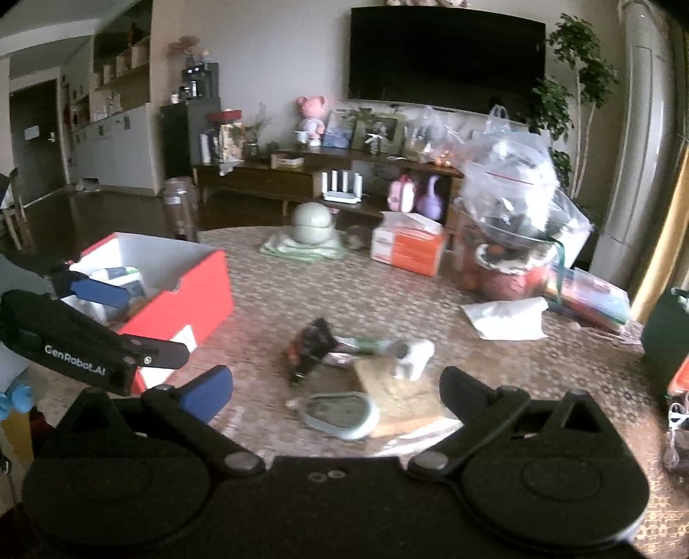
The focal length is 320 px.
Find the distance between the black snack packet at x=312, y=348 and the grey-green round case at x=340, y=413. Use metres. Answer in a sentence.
It comes to 0.08 m.
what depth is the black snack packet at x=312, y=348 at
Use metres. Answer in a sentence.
I'd estimate 0.35 m.
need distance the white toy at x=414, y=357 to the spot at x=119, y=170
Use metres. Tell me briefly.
About 3.94 m.
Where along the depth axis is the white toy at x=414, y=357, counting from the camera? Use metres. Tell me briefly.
Somewhere near 0.33 m.
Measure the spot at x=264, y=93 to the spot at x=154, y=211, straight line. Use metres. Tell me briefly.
Straight line: 1.35 m.
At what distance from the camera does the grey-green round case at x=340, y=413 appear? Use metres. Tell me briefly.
Approximately 0.30 m.
